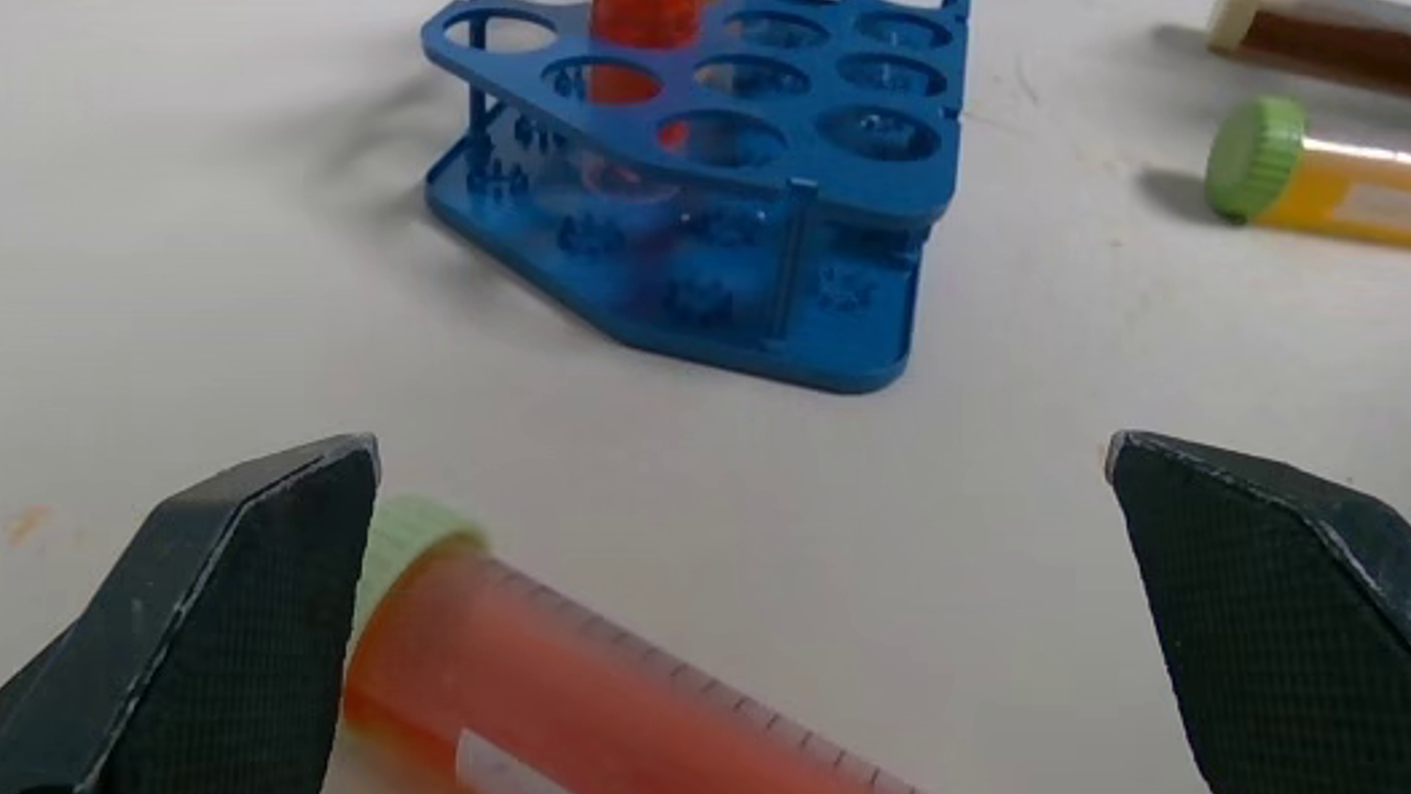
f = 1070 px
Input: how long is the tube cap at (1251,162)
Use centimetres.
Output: 3.6 centimetres
